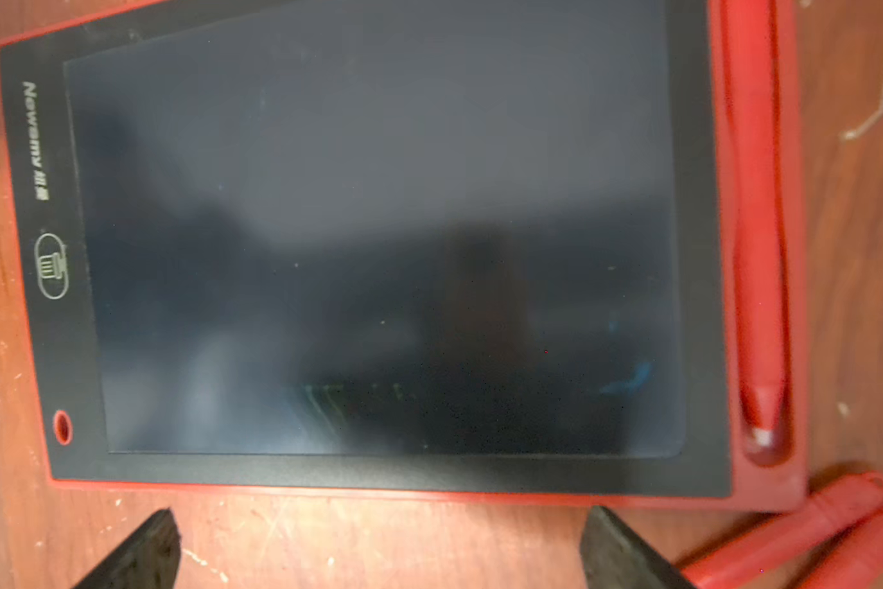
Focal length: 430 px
**Question:** What forward advance puts the fingertips level with the red stylus seen at (851, 497)?
**Answer:** 0.7 centimeters

**Question:** Check the distance from my fingertips to the tablet seen at (363, 168).
a: 8.5 centimeters
b: 15.4 centimeters
c: 50.4 centimeters
d: 27.9 centimeters
**Answer:** a: 8.5 centimeters

**Question:** Describe the move, relative to the hand, that would put the fingertips at the thin white curved scratch seen at (855, 133).
a: 10.2 centimeters to the right, 7.5 centimeters up, 3.7 centimeters forward
b: 10.2 centimeters to the left, 7.5 centimeters down, 3.7 centimeters forward
c: 10.2 centimeters to the left, 7.5 centimeters up, 3.7 centimeters forward
d: 10.2 centimeters to the right, 7.5 centimeters down, 3.7 centimeters forward
**Answer:** a: 10.2 centimeters to the right, 7.5 centimeters up, 3.7 centimeters forward

**Question:** Estimate how far the red stylus seen at (851, 497) sits to the left or right of the gripper tips.
a: 10.5 centimeters to the right
b: 10.5 centimeters to the left
**Answer:** a: 10.5 centimeters to the right

